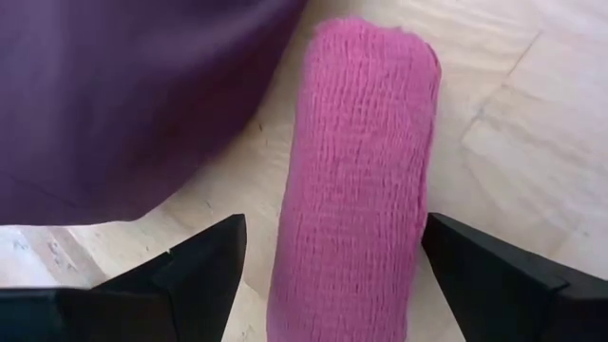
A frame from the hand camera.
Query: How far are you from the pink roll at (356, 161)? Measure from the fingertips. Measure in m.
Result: 0.033 metres
